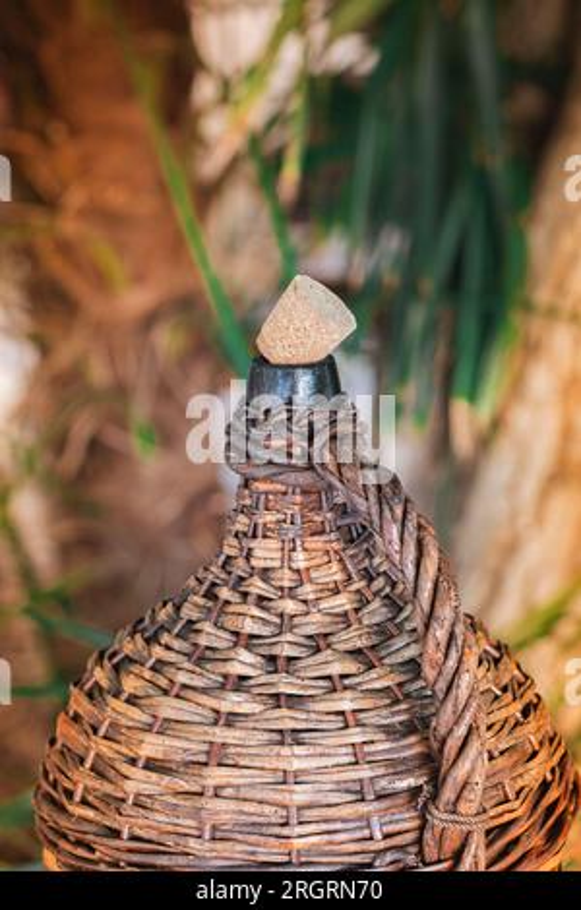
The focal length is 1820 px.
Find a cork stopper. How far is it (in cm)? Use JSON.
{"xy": [305, 324], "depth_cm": 78.1}
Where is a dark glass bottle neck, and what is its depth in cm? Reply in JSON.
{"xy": [293, 380], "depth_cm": 78.8}
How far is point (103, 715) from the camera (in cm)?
78.6
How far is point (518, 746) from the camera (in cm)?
78.9
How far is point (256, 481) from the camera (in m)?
0.800
